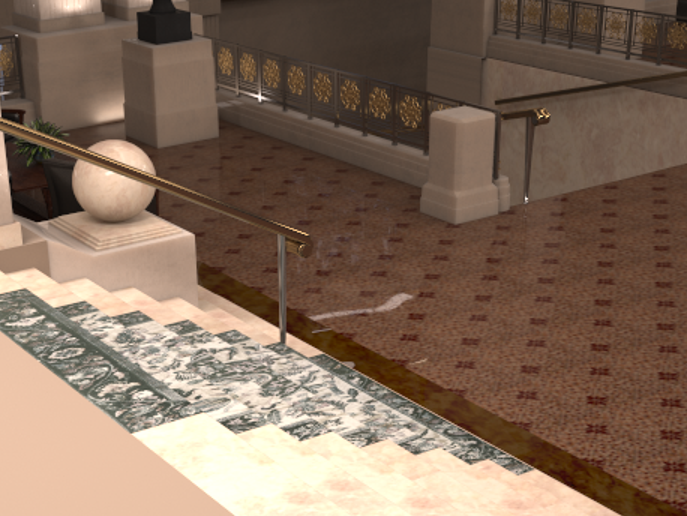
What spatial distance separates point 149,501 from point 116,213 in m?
3.55

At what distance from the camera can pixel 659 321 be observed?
28.6 ft

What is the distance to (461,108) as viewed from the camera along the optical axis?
35.6 ft

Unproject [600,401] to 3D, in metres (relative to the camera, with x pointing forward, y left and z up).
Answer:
(7.58, -1.44, -0.81)

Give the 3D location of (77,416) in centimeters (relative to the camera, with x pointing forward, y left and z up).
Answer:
(519, 106, -63)

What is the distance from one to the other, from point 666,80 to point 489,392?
8.08 meters

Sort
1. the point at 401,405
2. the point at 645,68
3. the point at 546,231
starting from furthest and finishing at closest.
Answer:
the point at 645,68 → the point at 546,231 → the point at 401,405

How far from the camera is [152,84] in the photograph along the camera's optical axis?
13044mm

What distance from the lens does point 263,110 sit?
13.6 m

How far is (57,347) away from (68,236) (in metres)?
2.14

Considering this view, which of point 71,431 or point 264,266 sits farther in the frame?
point 264,266

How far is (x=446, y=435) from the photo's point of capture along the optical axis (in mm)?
6501

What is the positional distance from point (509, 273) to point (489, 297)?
1.68ft

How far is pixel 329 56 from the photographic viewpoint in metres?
24.7

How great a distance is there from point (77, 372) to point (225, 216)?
5477mm

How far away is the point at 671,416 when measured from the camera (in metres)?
7.39

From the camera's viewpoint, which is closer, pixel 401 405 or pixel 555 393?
pixel 401 405

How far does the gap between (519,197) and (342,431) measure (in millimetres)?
11437

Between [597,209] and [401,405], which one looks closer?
[401,405]

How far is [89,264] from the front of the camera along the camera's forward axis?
24.7 ft

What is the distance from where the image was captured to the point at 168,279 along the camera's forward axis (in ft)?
25.9

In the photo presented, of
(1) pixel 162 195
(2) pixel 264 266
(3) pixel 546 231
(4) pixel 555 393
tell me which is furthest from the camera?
(1) pixel 162 195

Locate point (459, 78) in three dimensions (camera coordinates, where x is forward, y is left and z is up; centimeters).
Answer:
(1746, -144, 223)
